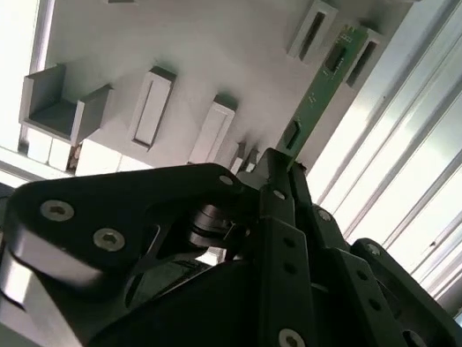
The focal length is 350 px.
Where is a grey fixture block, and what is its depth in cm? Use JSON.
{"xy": [65, 120], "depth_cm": 24.0}
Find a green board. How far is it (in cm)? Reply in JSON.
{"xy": [347, 47], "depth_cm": 14.7}
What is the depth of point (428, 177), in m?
0.286
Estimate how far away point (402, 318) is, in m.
0.101
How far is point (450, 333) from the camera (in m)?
0.091
